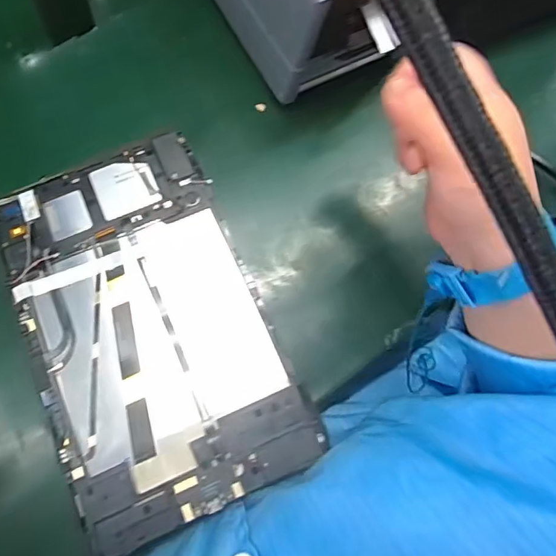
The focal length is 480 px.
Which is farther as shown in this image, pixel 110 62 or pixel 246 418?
pixel 110 62

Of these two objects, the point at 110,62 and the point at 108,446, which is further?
the point at 110,62

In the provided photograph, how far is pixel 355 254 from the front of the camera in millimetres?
365

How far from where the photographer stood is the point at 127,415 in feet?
0.953

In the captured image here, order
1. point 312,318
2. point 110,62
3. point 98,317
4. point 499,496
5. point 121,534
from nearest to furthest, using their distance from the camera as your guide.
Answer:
1. point 499,496
2. point 121,534
3. point 98,317
4. point 312,318
5. point 110,62

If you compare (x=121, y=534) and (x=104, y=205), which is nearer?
(x=121, y=534)

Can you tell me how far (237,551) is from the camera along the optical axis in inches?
10.07

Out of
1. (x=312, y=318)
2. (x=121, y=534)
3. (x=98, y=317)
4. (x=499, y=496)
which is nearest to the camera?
(x=499, y=496)

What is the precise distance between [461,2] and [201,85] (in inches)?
7.96

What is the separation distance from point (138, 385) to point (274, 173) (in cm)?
18.4

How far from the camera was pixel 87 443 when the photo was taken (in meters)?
0.281

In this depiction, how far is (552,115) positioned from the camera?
1.418 ft

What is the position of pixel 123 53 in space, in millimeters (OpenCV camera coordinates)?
(-133, -192, 378)

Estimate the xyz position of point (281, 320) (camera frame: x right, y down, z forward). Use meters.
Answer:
(-0.002, 0.026, 0.330)

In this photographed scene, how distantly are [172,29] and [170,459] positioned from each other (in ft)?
1.104

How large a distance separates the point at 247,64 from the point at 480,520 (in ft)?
1.119

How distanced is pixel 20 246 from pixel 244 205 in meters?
0.160

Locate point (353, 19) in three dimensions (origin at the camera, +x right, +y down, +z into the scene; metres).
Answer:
(0.046, -0.169, 0.306)

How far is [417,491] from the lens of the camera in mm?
226

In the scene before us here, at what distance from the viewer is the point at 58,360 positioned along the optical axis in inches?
11.38

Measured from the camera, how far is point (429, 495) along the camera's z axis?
222 millimetres

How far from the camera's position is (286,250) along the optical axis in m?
0.353

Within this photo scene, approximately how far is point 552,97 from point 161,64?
1.117 ft
